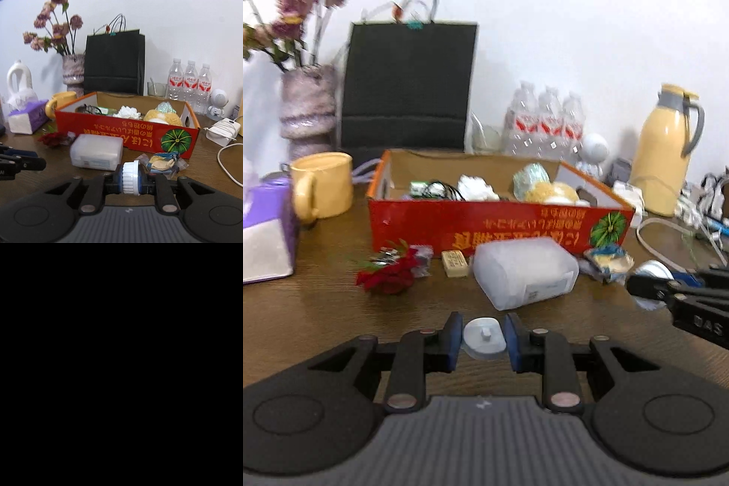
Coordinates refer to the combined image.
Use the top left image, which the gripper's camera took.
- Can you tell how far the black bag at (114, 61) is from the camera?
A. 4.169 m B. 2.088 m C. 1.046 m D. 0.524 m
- D
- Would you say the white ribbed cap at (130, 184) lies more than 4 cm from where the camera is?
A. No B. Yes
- B
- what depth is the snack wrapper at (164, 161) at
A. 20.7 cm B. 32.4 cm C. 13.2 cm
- A
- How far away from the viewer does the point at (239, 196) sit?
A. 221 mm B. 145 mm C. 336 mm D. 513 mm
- B
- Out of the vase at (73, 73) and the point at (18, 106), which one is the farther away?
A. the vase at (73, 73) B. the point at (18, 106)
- A
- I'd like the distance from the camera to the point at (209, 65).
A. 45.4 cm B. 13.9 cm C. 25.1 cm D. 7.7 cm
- A
